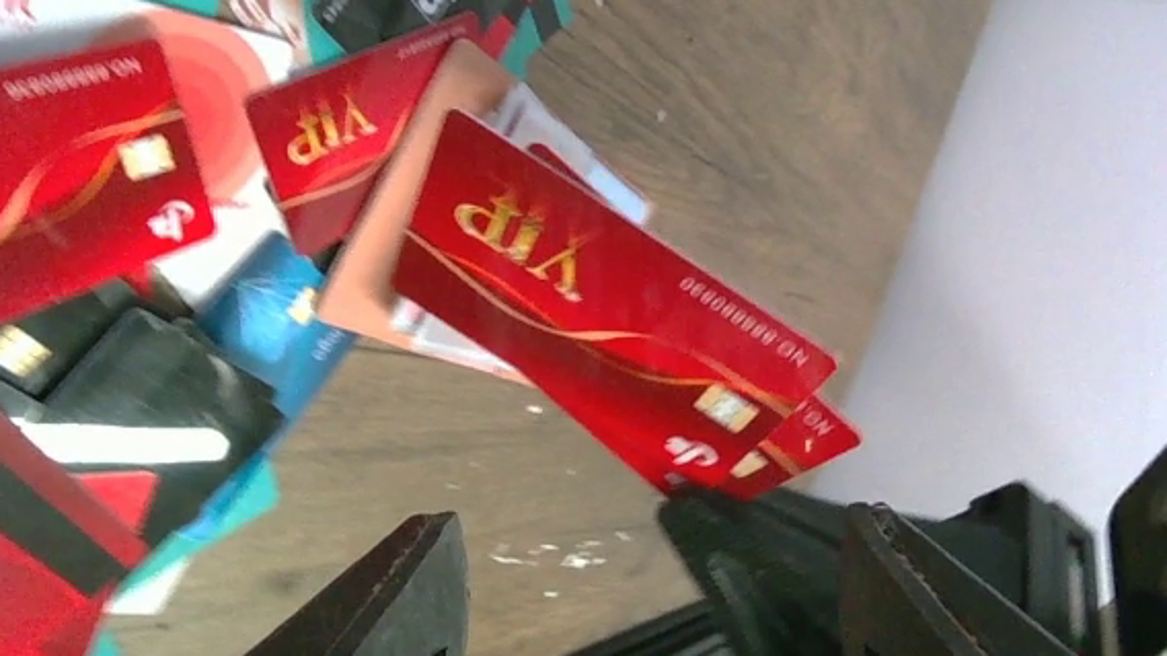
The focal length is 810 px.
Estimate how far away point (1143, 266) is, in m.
0.732
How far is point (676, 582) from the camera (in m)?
0.586
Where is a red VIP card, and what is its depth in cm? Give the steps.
Pixel: (95, 194)
Edge pixels: (39, 62), (101, 279)
Apparent span = sqrt((101 - 39)**2 + (279 - 62)**2) = 226 px
Physical span ~ 5.2 cm
Depth = focal length * physical span / apparent span = 810 * 5.2 / 226 = 18.6 cm
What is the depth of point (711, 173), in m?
0.444
